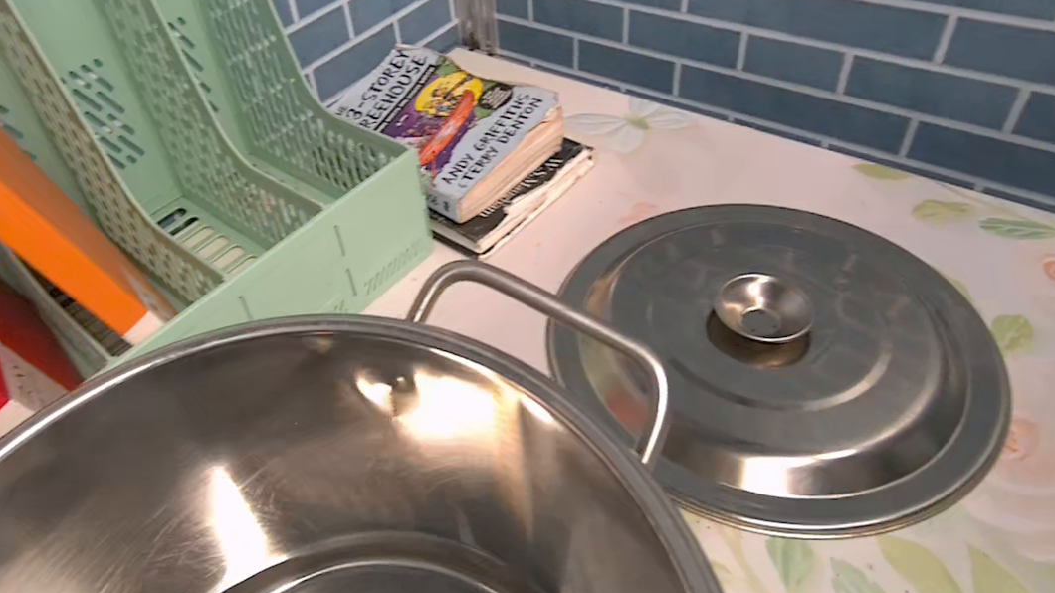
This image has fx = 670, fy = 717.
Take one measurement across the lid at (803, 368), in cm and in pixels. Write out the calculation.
Real span ≈ 24.1 cm
Edge pixels: (718, 206), (888, 528)
Span in pixels = √((888 - 718)² + (528 - 206)²) = 364 px
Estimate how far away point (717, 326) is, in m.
0.414
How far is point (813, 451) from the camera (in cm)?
36.7
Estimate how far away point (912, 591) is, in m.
0.326
